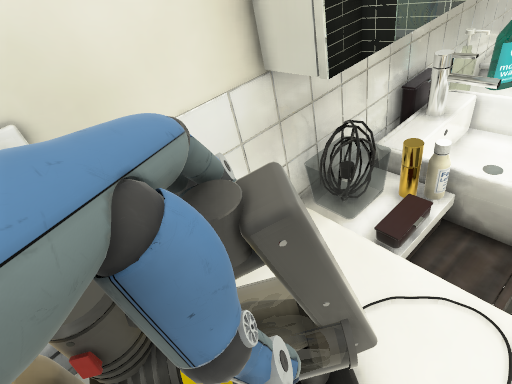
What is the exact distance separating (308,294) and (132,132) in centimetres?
18.4

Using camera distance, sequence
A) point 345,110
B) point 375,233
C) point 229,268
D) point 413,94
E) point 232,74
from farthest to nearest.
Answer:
point 413,94
point 345,110
point 375,233
point 232,74
point 229,268

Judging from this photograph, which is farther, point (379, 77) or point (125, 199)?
point (379, 77)

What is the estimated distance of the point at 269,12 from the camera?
0.467m

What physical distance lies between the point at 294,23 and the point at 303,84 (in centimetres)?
18.6

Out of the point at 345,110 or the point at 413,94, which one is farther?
the point at 413,94

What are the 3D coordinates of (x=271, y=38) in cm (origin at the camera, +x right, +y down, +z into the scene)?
(2.5, -24.8, 49.3)

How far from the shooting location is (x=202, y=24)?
44.9cm

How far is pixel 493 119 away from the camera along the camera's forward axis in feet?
2.858

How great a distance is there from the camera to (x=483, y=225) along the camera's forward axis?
2.209 ft

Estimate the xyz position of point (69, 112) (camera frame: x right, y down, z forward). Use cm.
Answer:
(-23.3, -9.9, 38.2)

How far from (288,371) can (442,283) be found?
15.33 inches

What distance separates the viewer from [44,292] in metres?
0.075

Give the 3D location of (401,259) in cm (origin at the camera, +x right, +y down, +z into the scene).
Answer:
(24.5, 11.4, 51.5)

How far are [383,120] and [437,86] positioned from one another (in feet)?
0.505

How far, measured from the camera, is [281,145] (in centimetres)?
64.7

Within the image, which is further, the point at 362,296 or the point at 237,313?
the point at 362,296

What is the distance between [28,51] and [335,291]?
1.324ft

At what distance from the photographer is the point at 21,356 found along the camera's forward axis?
75 millimetres

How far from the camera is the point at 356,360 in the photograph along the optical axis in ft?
0.938

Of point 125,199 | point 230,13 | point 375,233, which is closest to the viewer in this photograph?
point 125,199

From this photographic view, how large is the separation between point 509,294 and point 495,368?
0.938 feet

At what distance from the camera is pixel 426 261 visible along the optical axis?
2.198 feet
